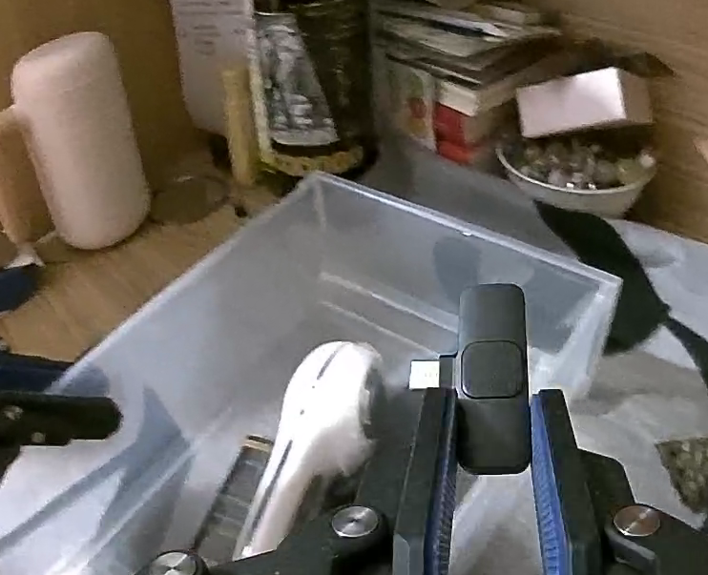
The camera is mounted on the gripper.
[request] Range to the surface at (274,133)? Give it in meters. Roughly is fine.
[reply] Measured from the camera, the surface at (274,133) is 0.37 m away.
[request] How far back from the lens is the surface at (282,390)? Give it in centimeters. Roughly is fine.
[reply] The surface at (282,390) is at a depth of 30 cm.
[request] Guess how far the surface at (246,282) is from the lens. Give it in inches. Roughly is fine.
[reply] In camera coordinates, the surface at (246,282) has a depth of 11 in.
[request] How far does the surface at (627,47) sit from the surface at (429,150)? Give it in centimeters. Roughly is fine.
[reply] The Euclidean distance from the surface at (429,150) to the surface at (627,47) measures 16 cm.
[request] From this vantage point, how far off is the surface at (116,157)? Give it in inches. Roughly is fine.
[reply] The distance between the lens and the surface at (116,157) is 16 in.
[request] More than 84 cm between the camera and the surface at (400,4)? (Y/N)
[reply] N
